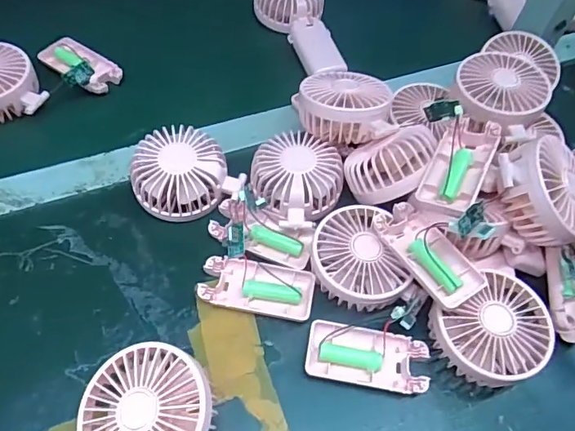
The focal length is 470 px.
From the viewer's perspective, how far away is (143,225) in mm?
437

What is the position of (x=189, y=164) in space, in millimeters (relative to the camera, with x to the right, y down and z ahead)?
(-87, -46, 421)

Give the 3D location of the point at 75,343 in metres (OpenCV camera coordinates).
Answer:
(-0.167, 0.101, 0.373)

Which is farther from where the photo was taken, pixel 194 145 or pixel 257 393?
pixel 194 145

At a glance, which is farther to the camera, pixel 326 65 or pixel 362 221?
pixel 326 65

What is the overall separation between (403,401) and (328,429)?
0.063 m

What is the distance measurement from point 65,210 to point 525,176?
397 millimetres

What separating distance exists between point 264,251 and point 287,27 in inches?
12.12

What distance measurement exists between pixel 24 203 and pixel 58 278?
0.087 m

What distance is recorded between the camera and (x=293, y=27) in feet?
1.881

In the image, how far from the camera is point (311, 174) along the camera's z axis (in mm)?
426

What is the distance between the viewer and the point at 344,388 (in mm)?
365

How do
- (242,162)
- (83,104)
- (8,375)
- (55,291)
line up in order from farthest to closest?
(83,104) > (242,162) > (55,291) > (8,375)

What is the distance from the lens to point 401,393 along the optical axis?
362 millimetres

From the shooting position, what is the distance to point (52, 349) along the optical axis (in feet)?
1.207

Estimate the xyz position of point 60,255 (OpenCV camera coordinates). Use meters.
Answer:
(-0.200, 0.036, 0.415)

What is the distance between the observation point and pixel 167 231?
43.4cm

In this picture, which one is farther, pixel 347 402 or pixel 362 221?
pixel 362 221

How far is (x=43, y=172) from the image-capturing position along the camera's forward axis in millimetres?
458

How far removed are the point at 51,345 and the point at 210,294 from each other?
128mm

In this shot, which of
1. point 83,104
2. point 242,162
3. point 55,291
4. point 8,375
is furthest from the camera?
point 83,104

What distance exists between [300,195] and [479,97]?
0.627 ft

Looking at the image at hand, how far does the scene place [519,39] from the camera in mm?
534
